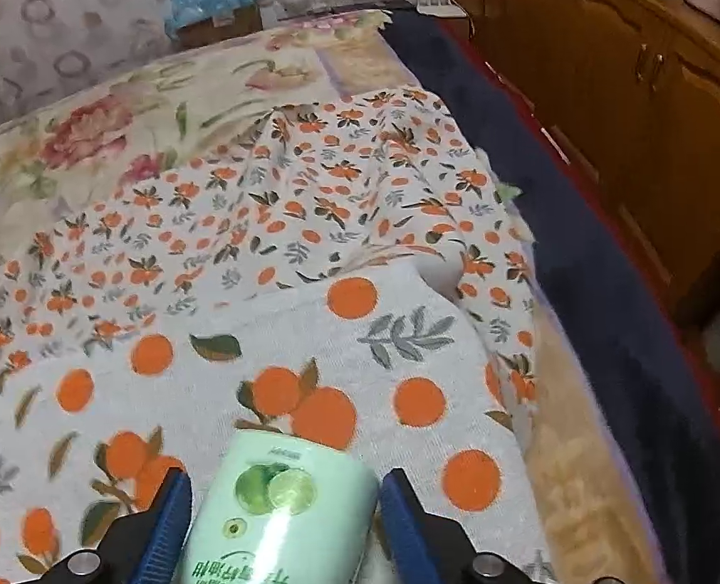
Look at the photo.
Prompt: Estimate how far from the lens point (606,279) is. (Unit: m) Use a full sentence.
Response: The distance between the lens and point (606,279) is 0.519m.

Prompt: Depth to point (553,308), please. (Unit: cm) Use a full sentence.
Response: Relative to the camera, point (553,308) sits at a depth of 50.6cm.

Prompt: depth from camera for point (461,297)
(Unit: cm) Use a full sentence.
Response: The distance from the camera to point (461,297) is 48.9cm.

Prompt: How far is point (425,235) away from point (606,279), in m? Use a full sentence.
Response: The 3D distance between point (425,235) and point (606,279) comes to 0.303m.

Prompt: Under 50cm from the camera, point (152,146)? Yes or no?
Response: No

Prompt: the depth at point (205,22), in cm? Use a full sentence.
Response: Point (205,22) is at a depth of 134.2cm.

